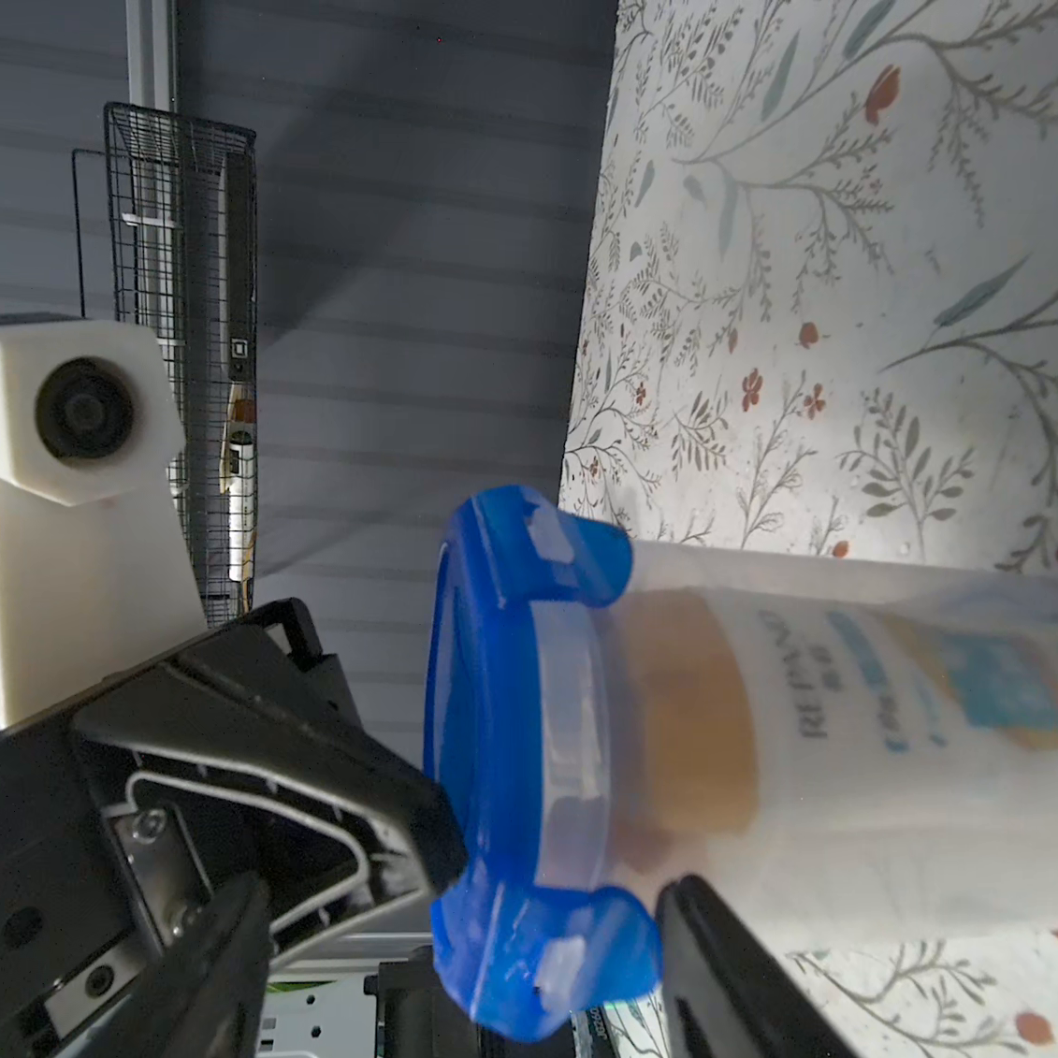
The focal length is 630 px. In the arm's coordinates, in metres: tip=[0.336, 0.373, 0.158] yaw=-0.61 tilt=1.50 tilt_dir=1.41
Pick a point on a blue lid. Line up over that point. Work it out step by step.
Blue lid: pixel (514, 681)
Going straight down, the gripper lands at: (474, 909)
Offset right in the picture: about 0.020 m
Offset up in the picture: about 0.026 m
Picture right, in the arm's axes = (cos(yaw), sin(yaw)) = (cos(-0.61), sin(-0.61)) = (0.820, -0.573)
Picture up, in the arm's axes = (-sin(yaw), cos(yaw)) = (0.573, 0.820)
Move = offset right * picture right + offset up * picture up = 0.020 * (0.820, -0.573) + 0.026 * (0.573, 0.820) = (0.031, 0.010) m
New position = tip + move = (0.336, 0.373) + (0.031, 0.010) = (0.367, 0.383) m
Length of the move = sqrt(0.031^2 + 0.010^2) = 0.033 m
Lined up already (within 0.02 m)? 0.033 >= 0.02, so no
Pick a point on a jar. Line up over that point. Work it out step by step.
Jar: pixel (1009, 866)
Going straight down, the gripper lands at: (474, 909)
Offset right in the picture: about 0.000 m
Offset up in the picture: about 0.009 m
Picture right, in the arm's axes = (cos(yaw), sin(yaw)) = (cos(-0.61), sin(-0.61)) = (0.820, -0.573)
Picture up, in the arm's axes = (-sin(yaw), cos(yaw)) = (0.573, 0.820)
Move = offset right * picture right + offset up * picture up = 0.000 * (0.820, -0.573) + 0.009 * (0.573, 0.820) = (0.005, 0.007) m
New position = tip + move = (0.336, 0.373) + (0.005, 0.007) = (0.341, 0.380) m
Length of the move = sqrt(0.005^2 + 0.007^2) = 0.009 m
Lined up already (within 0.02 m)? 0.009 < 0.02, so yes
